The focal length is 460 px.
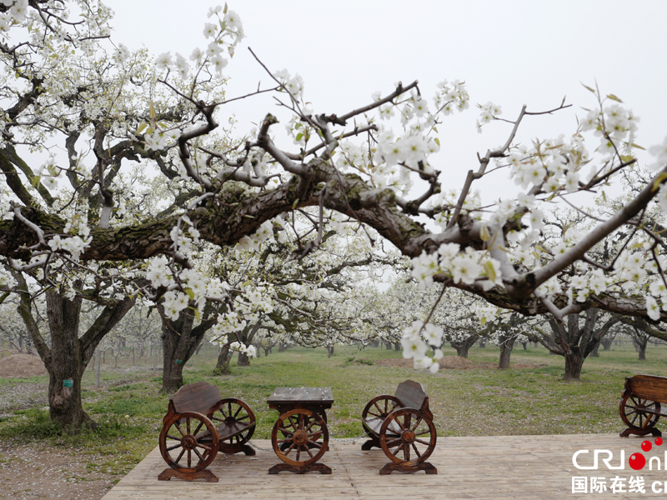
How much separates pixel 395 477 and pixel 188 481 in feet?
6.86

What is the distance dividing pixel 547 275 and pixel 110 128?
302 inches

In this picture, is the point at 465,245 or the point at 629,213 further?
the point at 465,245

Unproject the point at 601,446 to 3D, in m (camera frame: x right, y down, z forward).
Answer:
(3.39, 2.48, 5.79)

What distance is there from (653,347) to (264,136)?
57.2 meters

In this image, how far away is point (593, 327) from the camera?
14.2 metres

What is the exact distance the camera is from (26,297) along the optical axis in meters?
8.25

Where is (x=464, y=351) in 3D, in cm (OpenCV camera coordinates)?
(726, 560, 2546)

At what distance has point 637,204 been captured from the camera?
48.5 inches

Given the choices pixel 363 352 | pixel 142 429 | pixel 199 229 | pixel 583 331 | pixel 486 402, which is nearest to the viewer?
pixel 199 229

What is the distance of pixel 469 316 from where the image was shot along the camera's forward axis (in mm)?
18422

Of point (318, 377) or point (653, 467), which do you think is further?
point (318, 377)

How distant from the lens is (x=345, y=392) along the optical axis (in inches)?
517

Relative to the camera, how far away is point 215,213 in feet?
9.98

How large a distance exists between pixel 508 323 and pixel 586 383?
2933 millimetres

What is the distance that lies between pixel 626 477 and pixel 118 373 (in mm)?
20969

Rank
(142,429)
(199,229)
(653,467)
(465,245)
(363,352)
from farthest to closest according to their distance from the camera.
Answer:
(363,352) > (142,429) > (653,467) > (199,229) > (465,245)

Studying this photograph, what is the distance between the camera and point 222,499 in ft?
13.8

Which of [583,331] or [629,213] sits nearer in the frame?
[629,213]

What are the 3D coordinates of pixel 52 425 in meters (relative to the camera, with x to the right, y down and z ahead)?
(-4.74, 2.96, 7.88)

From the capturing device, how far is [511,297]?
4.94 feet

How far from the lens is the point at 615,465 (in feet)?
16.8

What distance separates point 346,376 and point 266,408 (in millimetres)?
7827
